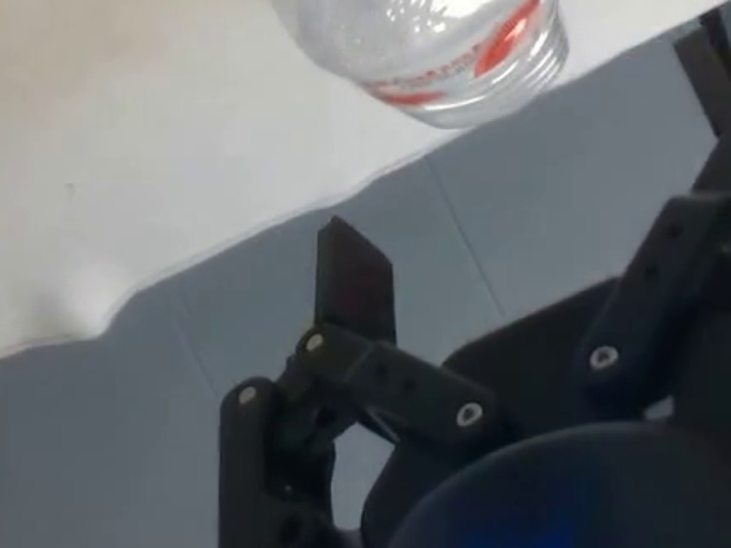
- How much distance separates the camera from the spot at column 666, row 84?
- Roughly 127.9 cm.
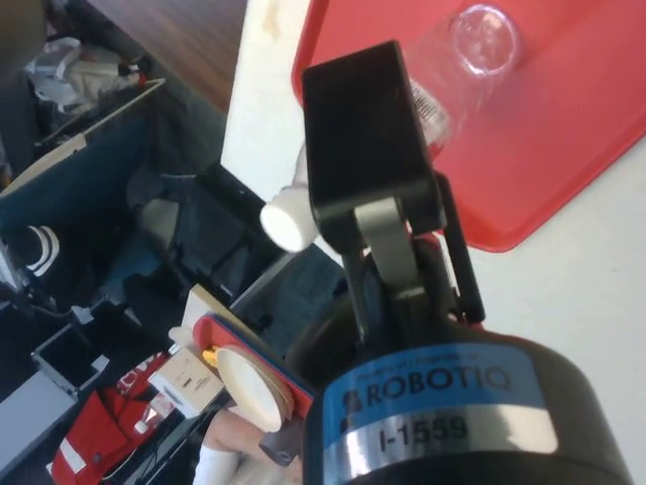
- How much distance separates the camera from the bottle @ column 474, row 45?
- Roughly 43.9 cm.
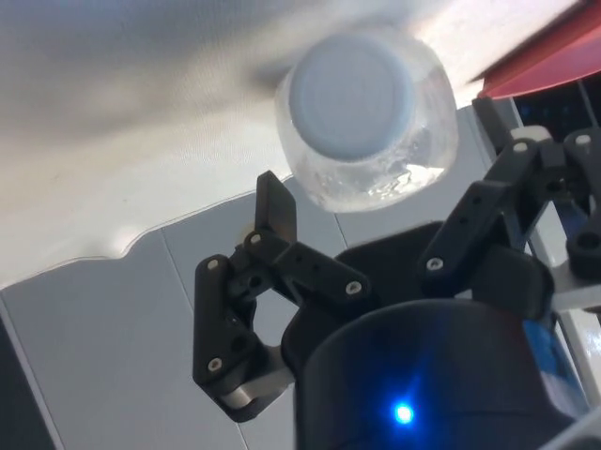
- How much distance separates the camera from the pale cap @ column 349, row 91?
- Roughly 14.5 cm.
